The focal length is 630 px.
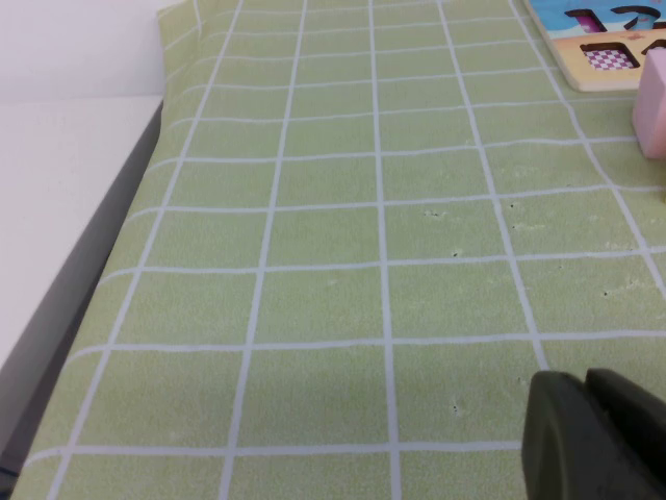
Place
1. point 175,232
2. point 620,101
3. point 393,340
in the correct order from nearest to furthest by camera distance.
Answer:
point 393,340 → point 175,232 → point 620,101

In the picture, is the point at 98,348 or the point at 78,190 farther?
the point at 78,190

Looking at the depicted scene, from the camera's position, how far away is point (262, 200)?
299 millimetres

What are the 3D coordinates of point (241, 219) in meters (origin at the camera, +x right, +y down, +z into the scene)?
(-0.043, -0.017, 0.290)

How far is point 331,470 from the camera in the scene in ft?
0.634

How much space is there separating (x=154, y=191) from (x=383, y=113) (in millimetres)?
130

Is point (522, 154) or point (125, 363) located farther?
point (522, 154)

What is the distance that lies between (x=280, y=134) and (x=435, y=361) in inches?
6.79

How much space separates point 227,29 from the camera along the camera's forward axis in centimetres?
46.1

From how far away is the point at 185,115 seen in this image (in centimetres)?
36.6

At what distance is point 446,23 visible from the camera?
434 millimetres

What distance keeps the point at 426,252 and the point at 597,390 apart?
0.522ft

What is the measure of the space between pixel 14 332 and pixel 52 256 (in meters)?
0.057

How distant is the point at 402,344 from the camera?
8.91 inches

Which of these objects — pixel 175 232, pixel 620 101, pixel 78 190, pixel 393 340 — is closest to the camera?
pixel 393 340

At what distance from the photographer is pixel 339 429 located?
0.203 m

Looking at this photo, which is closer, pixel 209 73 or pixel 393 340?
pixel 393 340

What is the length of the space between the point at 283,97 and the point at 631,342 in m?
0.239

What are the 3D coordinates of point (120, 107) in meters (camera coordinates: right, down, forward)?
(-0.159, -0.109, 0.470)

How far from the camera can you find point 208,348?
0.233 metres

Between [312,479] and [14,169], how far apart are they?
12.72 inches

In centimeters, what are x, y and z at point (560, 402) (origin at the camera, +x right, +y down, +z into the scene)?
(3.4, 2.2, 9.8)

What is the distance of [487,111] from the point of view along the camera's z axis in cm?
33.9
